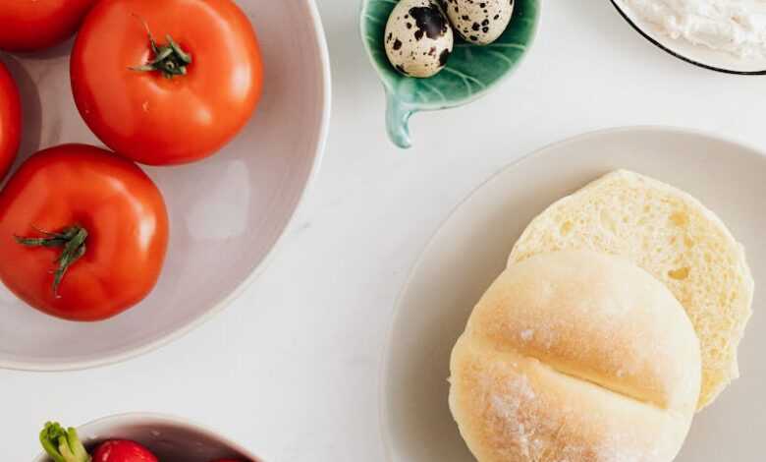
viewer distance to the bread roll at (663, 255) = 638 mm
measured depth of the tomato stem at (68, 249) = 589 mm
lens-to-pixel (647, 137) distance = 643 mm
